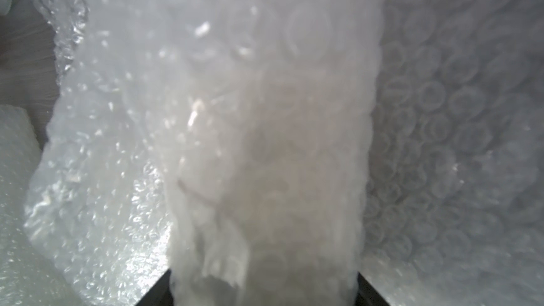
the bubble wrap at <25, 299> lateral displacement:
Left by 25.2 cm.
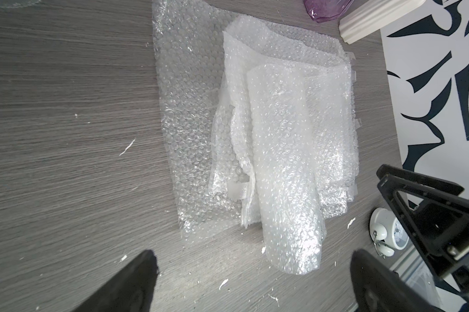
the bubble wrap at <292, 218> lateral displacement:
Right by 5.6 cm.
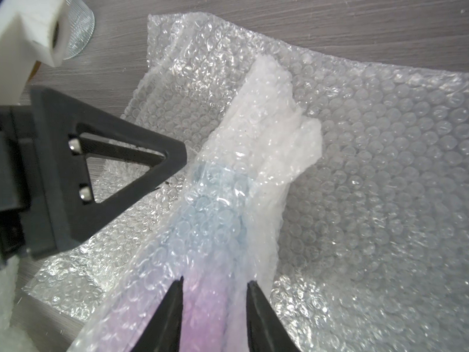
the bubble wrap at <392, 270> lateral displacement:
Right by 11.7 cm.
